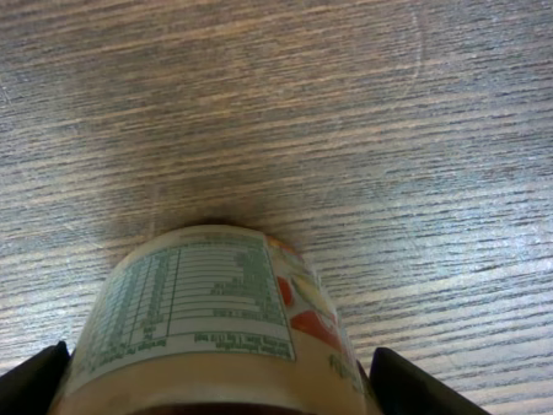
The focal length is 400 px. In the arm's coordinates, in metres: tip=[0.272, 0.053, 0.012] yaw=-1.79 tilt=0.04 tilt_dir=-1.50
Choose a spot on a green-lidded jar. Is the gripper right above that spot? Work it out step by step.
Green-lidded jar: pixel (199, 307)
Going straight down, the gripper lands at: (216, 303)
Offset right in the image: about -0.003 m
Offset up in the image: about 0.025 m
Image right, in the arm's axes = (cos(yaw), sin(yaw)) = (cos(-1.79), sin(-1.79)) = (-0.217, -0.976)
Image up, in the arm's axes = (-sin(yaw), cos(yaw)) = (0.976, -0.217)
Move = offset right * image right + offset up * image up = -0.003 * (-0.217, -0.976) + 0.025 * (0.976, -0.217) = (0.025, -0.002) m
Target = tip + move = (0.272, 0.053) + (0.025, -0.002) = (0.297, 0.051) m
Length of the move = sqrt(0.025^2 + (-0.002)^2) = 0.025 m
Lined up (within 0.02 m)? 0.025 >= 0.02, so no
